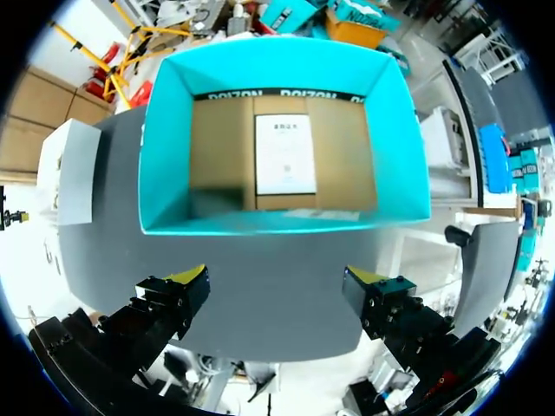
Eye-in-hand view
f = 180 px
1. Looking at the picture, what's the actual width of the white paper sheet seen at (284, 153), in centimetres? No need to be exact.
About 11 cm
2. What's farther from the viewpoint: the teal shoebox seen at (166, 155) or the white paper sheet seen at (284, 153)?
The white paper sheet
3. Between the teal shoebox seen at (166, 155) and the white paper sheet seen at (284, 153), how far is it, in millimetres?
About 218 mm
